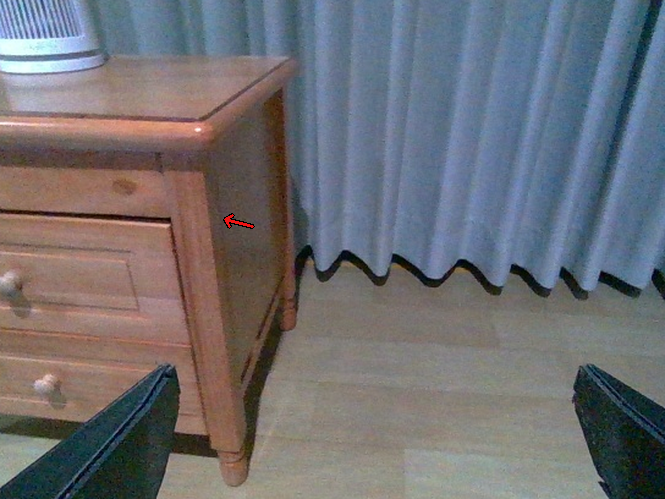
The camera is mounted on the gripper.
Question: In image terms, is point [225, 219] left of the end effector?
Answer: Yes.

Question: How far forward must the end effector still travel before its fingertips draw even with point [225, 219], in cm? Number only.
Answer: 37.0

